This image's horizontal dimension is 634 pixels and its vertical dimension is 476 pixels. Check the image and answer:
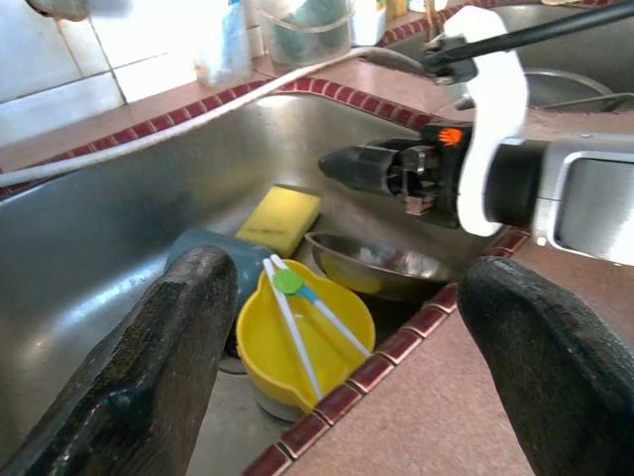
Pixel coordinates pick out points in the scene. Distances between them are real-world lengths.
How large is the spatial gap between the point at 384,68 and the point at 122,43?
0.278 metres

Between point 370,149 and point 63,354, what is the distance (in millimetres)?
339

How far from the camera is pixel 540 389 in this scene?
71mm

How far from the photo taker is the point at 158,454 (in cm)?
6.2

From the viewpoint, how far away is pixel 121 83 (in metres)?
0.424

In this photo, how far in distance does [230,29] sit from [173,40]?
0.246 ft

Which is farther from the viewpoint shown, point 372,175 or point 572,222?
point 372,175

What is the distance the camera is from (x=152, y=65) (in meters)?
0.436

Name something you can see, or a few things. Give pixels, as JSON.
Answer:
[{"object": "shallow steel bowl", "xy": [376, 267]}]

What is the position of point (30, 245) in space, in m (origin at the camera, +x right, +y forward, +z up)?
(-0.253, 0.349, -0.008)

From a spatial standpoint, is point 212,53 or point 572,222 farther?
point 212,53

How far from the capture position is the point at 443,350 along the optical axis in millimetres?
177

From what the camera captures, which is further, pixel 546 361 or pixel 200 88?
pixel 200 88

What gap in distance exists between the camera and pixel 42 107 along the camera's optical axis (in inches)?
15.22

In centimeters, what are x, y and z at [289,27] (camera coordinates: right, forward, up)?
(-3.0, 41.2, 21.6)

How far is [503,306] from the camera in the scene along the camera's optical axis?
8.3 centimetres

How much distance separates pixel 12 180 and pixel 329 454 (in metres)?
0.335

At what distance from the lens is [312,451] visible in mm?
152
